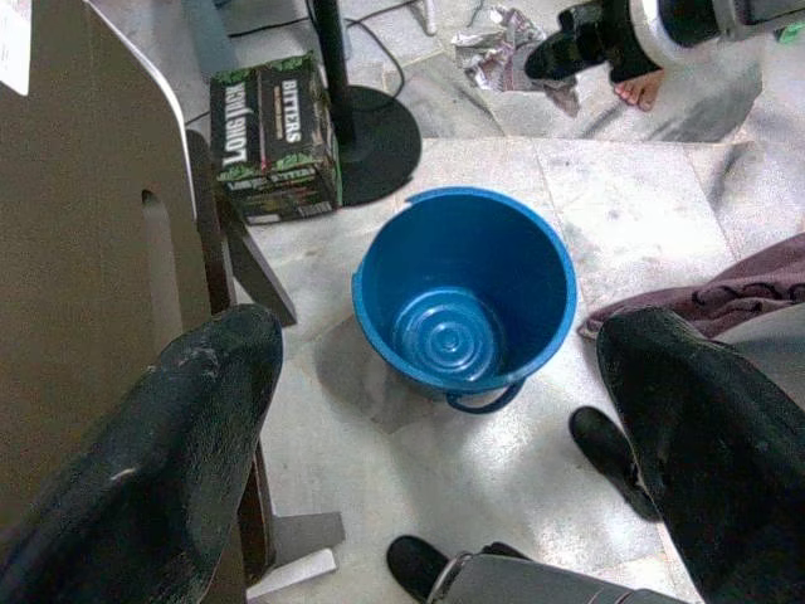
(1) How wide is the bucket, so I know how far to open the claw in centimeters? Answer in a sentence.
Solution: I'd estimate 26.3 centimetres.
